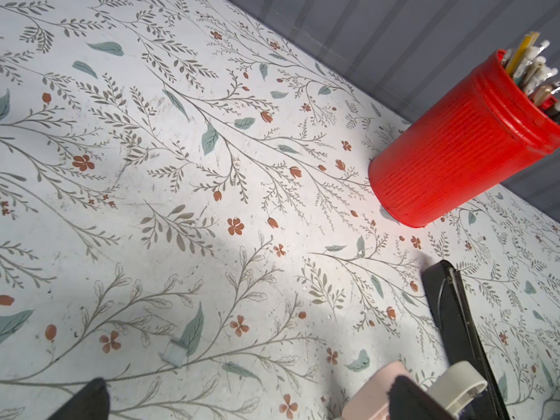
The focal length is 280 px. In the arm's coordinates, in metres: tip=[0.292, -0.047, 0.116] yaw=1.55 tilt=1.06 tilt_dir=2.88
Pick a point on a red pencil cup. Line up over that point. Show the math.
Red pencil cup: pixel (482, 134)
Spot straight below the gripper: (181, 405)
Error right in the picture ≈ 0.225 m
Error up in the picture ≈ 0.196 m
Picture right, in the arm's axes = (cos(yaw), sin(yaw)) = (cos(1.55), sin(1.55)) = (0.021, 1.000)
Picture up, in the arm's axes = (-sin(yaw), cos(yaw)) = (-1.000, 0.021)
Move = error right × picture right + error up × picture up = 0.225 × (0.021, 1.000) + 0.196 × (-1.000, 0.021) = (-0.191, 0.229) m
Goal = tip + move = (0.292, -0.047) + (-0.191, 0.229) = (0.101, 0.182) m
Length of the move = √((-0.191)² + 0.229²) = 0.298 m
Already lined up (within 0.02 m)? 0.298 ≥ 0.02, so no
